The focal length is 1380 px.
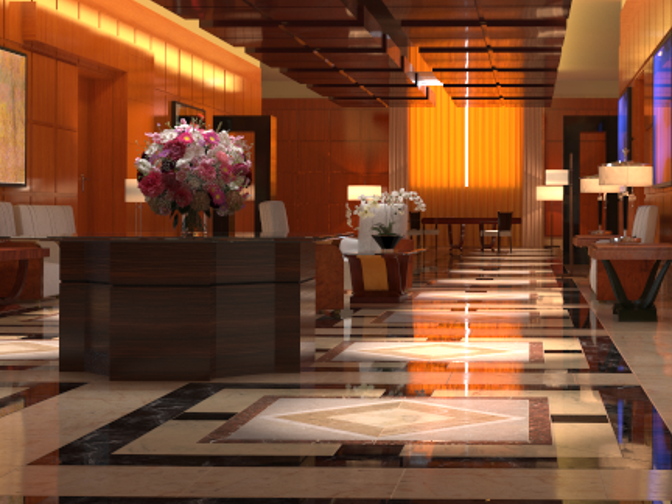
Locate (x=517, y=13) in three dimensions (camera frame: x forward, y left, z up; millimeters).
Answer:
(16451, -2183, 2887)

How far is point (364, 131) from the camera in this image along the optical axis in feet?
114

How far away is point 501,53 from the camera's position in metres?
20.7

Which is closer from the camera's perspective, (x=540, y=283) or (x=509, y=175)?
(x=540, y=283)

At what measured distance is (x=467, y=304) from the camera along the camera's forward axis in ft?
42.8

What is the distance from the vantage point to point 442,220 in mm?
29310

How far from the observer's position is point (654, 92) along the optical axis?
47.4 ft

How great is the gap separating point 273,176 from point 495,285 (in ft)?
26.6

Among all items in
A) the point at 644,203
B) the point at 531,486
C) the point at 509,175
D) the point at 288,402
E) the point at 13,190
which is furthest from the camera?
the point at 509,175

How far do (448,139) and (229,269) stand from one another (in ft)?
90.0

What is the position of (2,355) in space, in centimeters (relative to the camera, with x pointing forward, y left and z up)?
(865, 200, -62)

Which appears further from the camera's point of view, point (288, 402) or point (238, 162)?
point (238, 162)

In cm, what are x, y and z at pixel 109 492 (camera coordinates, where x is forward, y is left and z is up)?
(442, 69, -74)

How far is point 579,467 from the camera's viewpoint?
4.68m

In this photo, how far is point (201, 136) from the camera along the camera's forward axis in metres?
7.71

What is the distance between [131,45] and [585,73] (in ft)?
52.5

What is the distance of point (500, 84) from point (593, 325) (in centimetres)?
1633

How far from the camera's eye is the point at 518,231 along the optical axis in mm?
34286

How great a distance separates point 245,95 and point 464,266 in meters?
7.14

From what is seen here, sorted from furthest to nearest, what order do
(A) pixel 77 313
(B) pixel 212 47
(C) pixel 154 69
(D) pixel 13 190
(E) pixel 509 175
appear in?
(E) pixel 509 175 > (B) pixel 212 47 > (C) pixel 154 69 > (D) pixel 13 190 > (A) pixel 77 313

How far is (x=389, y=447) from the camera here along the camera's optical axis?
16.9 feet

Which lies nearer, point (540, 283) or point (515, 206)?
point (540, 283)

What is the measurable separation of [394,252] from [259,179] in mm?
10820
